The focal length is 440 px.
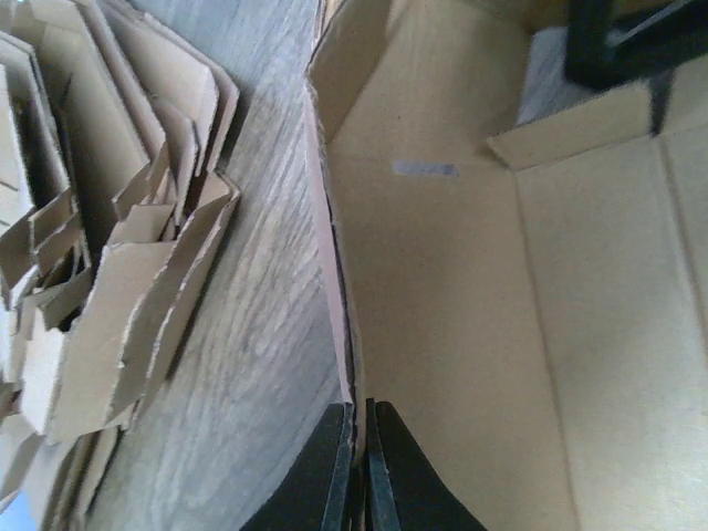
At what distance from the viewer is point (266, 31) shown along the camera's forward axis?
27.4cm

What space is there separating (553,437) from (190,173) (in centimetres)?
24.8

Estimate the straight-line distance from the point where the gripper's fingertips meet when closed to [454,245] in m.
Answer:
0.087

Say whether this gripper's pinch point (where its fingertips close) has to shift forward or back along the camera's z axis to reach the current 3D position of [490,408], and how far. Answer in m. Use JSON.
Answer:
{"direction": "forward", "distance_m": 0.058}

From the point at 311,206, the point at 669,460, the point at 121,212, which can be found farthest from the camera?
the point at 121,212

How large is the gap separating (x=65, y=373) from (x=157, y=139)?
0.553ft

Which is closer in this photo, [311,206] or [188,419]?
[311,206]

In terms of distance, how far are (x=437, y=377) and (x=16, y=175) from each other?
351mm

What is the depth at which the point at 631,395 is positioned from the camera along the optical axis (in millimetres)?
153

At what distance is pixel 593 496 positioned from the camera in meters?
0.160

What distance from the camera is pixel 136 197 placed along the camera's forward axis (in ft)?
0.978

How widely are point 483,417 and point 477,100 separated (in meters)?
0.117

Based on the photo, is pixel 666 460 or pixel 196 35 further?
pixel 196 35

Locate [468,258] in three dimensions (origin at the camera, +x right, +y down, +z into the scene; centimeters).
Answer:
(4.1, -0.4, 16.4)

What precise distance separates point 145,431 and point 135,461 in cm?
3.8

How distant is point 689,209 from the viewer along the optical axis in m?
0.139

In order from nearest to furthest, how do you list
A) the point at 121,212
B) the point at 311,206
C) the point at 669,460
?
the point at 669,460
the point at 311,206
the point at 121,212

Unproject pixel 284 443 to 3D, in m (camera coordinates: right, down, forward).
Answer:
(-0.046, 0.107, 0.267)

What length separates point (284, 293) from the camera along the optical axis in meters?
0.265

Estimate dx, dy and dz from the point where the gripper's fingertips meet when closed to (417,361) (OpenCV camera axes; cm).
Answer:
(1.9, -0.5, 4.8)

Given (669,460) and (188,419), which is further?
(188,419)

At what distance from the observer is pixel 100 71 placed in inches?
13.84

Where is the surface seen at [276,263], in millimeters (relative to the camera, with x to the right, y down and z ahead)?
(-51, -3, 270)

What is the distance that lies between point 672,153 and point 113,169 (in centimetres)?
37.4

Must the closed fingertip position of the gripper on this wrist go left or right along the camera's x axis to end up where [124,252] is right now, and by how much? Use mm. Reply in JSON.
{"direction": "left", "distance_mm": 139}

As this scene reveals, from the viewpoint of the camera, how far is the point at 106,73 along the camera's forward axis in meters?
0.337

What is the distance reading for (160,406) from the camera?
14.20 inches
